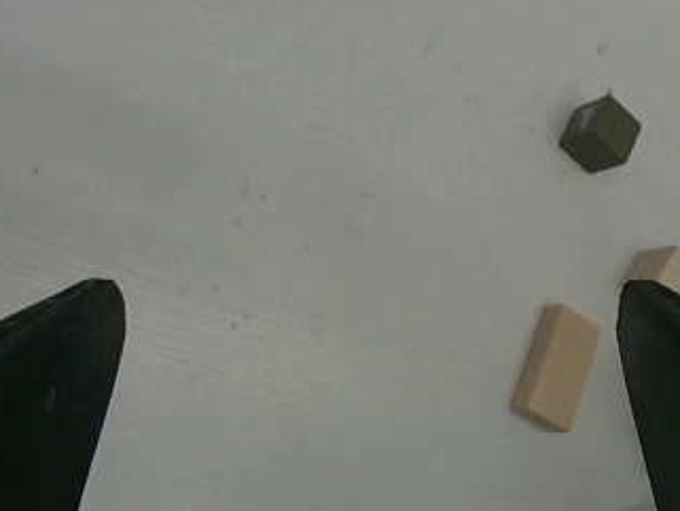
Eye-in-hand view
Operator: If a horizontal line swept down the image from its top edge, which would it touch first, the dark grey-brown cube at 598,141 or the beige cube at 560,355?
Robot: the dark grey-brown cube
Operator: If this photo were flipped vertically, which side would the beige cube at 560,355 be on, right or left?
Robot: right
